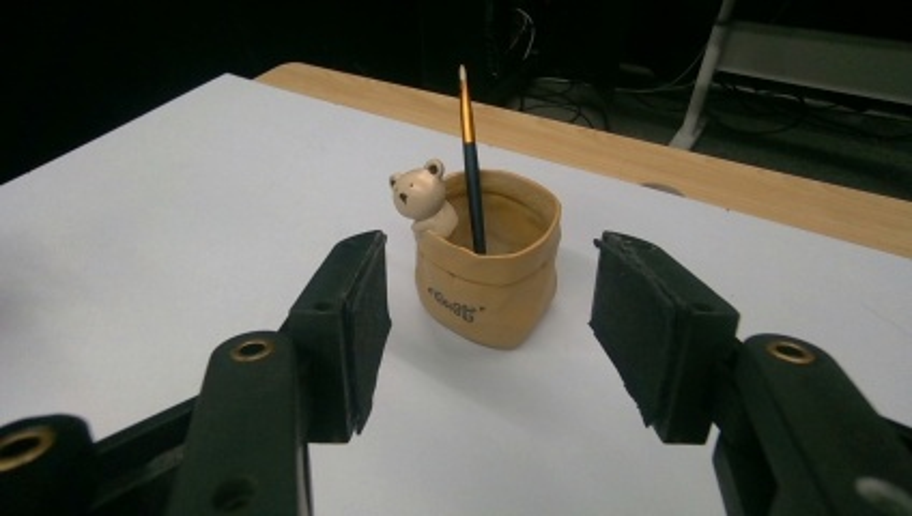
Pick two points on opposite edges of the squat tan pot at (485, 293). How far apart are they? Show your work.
Real size ≈ 9.5 cm
Edges: (456, 331), (527, 179)
Size in pixels = √((527 − 456)² + (331 − 179)²) = 168 px
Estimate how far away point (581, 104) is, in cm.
187.5
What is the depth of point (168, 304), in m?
0.327
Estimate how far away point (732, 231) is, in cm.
32.8
